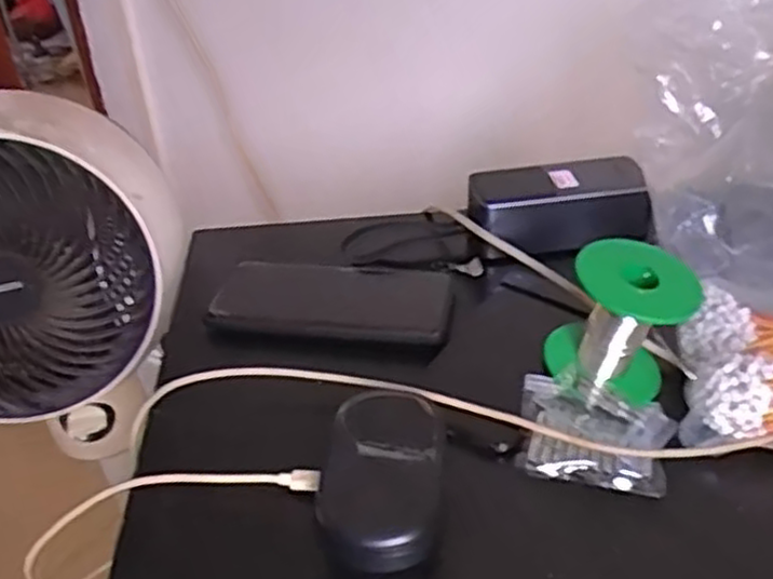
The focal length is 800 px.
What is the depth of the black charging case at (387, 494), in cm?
40.7
